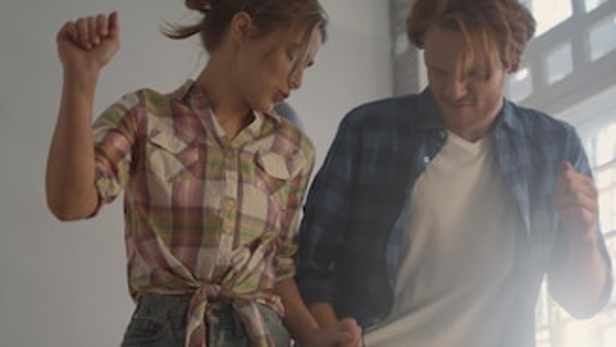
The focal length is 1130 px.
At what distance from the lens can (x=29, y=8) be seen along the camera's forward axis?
21.4 ft

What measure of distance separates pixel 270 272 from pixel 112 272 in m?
4.80

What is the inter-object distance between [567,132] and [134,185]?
0.80 m

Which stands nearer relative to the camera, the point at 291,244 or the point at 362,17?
the point at 291,244

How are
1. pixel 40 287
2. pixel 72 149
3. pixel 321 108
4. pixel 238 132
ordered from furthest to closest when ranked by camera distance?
pixel 321 108, pixel 40 287, pixel 238 132, pixel 72 149

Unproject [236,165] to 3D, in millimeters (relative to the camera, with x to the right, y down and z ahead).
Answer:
(-104, -12, 1629)

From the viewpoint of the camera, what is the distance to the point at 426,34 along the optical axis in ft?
6.16

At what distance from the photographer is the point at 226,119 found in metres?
1.72

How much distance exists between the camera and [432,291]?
180cm

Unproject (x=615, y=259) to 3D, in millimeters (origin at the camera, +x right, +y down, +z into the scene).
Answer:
(1564, 438, 5815)

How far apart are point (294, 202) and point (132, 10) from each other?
538 cm

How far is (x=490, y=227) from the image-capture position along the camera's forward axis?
1.84 meters

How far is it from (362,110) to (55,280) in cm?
451

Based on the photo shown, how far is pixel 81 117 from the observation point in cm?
143

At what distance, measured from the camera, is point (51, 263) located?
20.1 ft

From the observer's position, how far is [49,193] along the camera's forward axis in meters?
1.46

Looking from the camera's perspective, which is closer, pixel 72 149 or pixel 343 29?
pixel 72 149

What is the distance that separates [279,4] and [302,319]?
472mm

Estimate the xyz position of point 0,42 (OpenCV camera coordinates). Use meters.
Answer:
(-1.75, -0.75, 6.38)

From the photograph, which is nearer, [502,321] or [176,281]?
[176,281]

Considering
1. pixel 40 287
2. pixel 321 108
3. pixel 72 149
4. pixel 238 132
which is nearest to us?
pixel 72 149

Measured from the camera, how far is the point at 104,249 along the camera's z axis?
633 centimetres

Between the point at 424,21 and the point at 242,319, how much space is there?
628 mm
